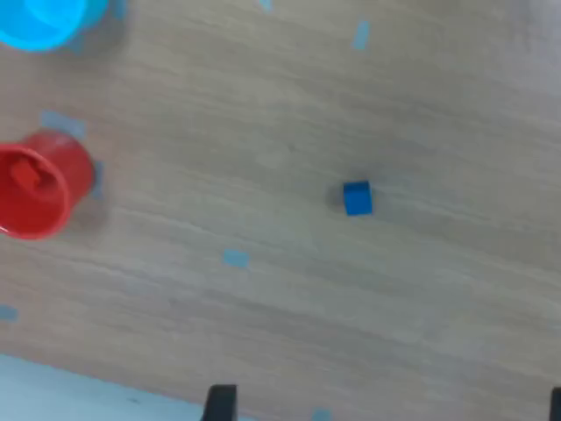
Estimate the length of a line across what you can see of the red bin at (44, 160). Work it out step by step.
Physical size: about 10.4 cm
Edges: (47, 130), (47, 236)
Size in pixels = 236 - 130 = 106 px
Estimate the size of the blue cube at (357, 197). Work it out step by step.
Physical size: about 3.4 cm
Edges: (356, 181), (359, 215)
Size in pixels = sqrt((359 - 356)^2 + (215 - 181)^2) = 34 px
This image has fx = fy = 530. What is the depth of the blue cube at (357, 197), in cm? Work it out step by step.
Depth = focal length * physical size / size in pixels = 530 * 3.4 / 34 = 53.0 cm
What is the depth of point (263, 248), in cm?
56.6
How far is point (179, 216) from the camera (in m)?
0.560
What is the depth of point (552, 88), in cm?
47.6
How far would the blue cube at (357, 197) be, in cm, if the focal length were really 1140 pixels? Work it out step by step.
Depth = focal length * physical size / size in pixels = 1140 * 3.4 / 34 = 114.0 cm
